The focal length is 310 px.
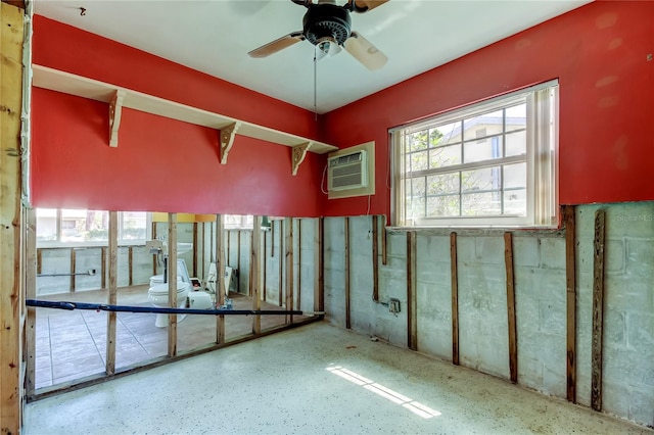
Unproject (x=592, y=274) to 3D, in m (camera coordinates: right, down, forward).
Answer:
(1.81, 0.39, 2.09)

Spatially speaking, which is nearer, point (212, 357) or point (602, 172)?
point (602, 172)

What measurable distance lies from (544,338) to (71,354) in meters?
4.11

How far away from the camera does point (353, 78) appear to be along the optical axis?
3.07 meters

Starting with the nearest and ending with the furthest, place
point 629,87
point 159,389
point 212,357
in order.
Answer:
point 629,87 < point 159,389 < point 212,357

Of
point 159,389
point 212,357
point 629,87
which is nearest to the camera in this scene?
point 629,87

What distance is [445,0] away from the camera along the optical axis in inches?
80.2

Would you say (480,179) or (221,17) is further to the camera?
(480,179)

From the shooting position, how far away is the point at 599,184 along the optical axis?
204 cm

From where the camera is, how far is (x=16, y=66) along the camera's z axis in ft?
4.15

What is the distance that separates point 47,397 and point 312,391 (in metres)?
1.90

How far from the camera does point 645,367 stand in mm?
1902

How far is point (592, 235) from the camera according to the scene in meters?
2.08

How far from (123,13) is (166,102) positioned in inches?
24.2

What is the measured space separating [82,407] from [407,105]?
364 cm

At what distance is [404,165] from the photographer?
3.24 m

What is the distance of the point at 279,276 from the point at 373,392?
2527 millimetres

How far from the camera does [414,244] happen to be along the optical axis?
3057 millimetres

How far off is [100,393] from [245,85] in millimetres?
3003

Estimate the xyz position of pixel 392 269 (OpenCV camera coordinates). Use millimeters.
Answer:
(698, 547, 3244)

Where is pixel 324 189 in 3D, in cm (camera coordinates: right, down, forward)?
(-3, -37, 401)

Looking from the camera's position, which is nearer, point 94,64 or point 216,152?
point 94,64

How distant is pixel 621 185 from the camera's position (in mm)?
1953
